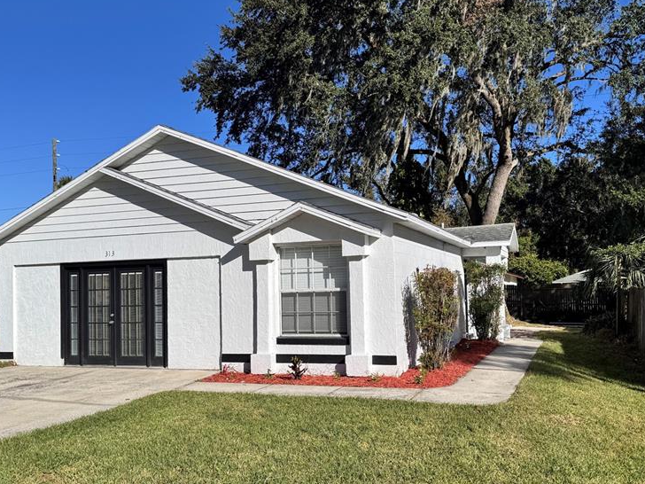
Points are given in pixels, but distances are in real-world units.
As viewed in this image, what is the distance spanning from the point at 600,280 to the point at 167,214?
377 inches

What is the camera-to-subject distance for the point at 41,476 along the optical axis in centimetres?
492

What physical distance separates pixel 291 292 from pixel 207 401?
2.95 metres

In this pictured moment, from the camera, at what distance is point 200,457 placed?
17.4 feet

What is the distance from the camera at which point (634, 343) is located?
44.0 ft

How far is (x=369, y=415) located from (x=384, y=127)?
48.6 ft

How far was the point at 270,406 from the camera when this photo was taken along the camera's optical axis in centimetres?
748

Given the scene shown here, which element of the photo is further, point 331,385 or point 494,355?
point 494,355

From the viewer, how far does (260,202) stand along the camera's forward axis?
37.4ft

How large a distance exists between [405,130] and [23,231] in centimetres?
1373

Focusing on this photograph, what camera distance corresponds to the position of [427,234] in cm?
1151

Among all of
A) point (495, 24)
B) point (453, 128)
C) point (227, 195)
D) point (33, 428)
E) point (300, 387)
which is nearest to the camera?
point (33, 428)

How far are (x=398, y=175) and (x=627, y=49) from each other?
35.5 feet

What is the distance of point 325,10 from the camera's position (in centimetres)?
2159

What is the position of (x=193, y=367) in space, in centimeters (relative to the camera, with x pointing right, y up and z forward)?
(-268, -261, 1116)

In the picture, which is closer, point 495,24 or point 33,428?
point 33,428

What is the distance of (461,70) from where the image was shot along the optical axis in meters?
20.8

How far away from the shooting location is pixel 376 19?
70.6ft

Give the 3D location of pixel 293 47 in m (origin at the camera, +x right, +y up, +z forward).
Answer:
(-1.08, 7.28, 20.82)

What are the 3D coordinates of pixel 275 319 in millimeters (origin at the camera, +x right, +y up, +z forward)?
(-903, -1485, 10274)

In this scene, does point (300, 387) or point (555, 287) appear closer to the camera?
point (300, 387)

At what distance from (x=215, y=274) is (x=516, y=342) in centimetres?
962

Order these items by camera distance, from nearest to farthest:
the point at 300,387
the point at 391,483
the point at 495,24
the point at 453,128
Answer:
the point at 391,483 → the point at 300,387 → the point at 495,24 → the point at 453,128
